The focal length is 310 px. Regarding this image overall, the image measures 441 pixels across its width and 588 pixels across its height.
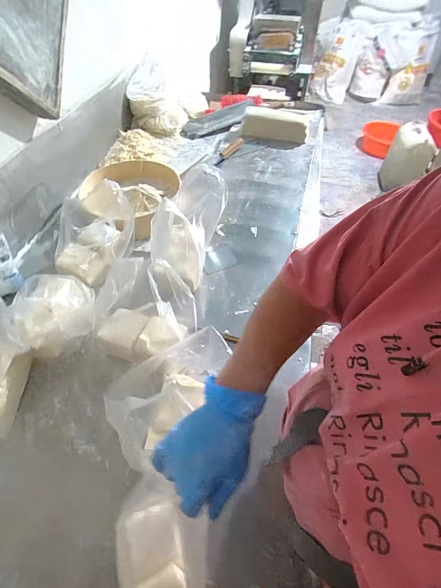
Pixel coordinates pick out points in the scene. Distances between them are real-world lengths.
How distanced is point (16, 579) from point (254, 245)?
2.561ft

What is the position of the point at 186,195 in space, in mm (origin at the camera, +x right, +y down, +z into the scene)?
(-81, -231, 716)

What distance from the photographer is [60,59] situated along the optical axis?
2.753 ft

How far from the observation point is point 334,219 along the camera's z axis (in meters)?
2.440

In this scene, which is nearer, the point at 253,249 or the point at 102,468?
the point at 102,468

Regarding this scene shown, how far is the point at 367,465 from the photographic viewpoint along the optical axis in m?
0.241

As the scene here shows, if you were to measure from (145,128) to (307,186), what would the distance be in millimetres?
761

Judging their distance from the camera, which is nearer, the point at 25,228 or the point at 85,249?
the point at 85,249

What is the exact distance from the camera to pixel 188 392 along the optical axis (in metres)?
0.542

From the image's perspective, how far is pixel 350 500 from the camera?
0.241 meters

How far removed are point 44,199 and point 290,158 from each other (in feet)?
2.808

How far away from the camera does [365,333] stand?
271 mm

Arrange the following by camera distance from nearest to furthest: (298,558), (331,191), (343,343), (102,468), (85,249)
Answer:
(343,343)
(298,558)
(102,468)
(85,249)
(331,191)

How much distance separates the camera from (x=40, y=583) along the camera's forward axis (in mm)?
435

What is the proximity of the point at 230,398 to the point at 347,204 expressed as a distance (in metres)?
2.599

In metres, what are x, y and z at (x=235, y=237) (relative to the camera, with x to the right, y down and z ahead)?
(0.044, -0.160, 0.868)

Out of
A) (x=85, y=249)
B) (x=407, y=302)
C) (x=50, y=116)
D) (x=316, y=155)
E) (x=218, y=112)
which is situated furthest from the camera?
(x=218, y=112)

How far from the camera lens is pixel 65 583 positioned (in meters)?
0.436

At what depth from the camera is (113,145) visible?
1257 millimetres

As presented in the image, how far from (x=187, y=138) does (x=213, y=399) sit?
1.289 metres

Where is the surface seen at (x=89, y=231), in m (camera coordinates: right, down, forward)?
(-0.339, -0.161, 0.789)

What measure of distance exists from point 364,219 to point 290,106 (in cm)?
148.8

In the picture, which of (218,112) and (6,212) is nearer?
(6,212)
